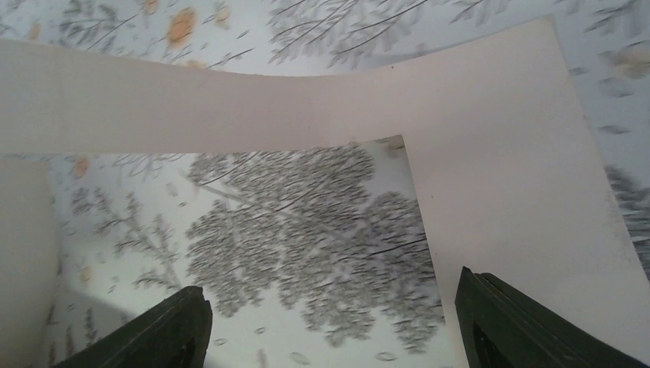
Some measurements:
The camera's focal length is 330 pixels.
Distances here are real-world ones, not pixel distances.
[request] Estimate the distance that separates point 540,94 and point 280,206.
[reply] 96 mm.
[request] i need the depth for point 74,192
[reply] 199 mm.
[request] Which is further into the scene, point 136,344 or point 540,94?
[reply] Point 540,94.
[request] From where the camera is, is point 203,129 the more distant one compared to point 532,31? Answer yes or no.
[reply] Yes.
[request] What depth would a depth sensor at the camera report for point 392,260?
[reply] 109 mm.
